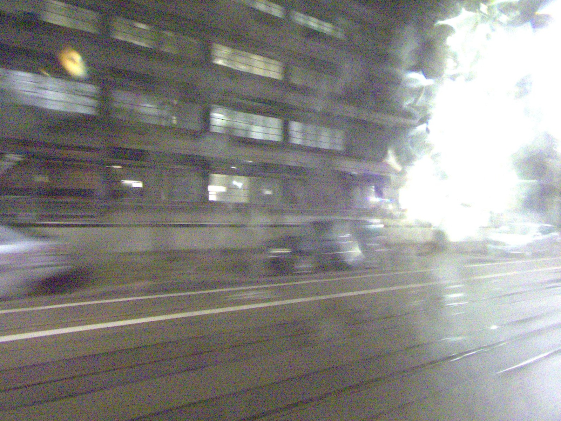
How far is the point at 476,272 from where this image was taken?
982cm

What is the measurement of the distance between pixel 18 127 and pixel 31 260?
48.3ft

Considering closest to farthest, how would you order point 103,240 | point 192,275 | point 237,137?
point 192,275, point 103,240, point 237,137

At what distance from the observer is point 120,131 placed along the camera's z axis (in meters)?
19.6

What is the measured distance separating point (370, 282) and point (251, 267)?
153 inches

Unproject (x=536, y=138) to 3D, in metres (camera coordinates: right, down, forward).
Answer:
(14.21, -3.85, 19.01)

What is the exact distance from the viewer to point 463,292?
7058 mm

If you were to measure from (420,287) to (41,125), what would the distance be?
19373 mm

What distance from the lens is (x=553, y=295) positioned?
6929 millimetres

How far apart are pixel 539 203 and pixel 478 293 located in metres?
35.6

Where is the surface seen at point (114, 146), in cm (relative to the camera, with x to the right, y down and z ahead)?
(-928, -343, 1948)

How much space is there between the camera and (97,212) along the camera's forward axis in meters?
17.8

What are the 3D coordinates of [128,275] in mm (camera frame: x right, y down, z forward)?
(-3263, 1349, 7433)

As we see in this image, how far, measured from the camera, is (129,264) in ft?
25.1

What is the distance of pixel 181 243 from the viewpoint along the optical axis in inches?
491

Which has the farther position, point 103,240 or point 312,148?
point 312,148

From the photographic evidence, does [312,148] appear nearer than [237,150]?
No

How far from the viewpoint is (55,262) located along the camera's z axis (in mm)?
6694

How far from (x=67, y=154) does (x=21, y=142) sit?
105 inches

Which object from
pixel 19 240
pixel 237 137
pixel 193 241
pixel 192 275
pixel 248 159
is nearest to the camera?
pixel 19 240

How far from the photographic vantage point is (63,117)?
1796 centimetres

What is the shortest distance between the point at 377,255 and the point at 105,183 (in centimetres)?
1572
